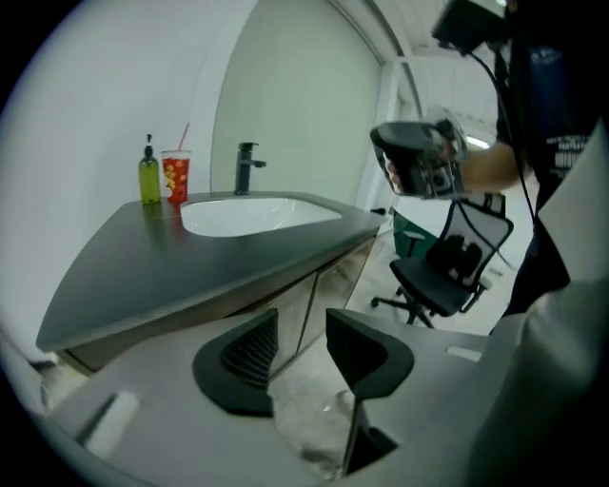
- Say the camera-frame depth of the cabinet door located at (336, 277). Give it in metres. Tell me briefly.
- Approximately 0.378 metres.
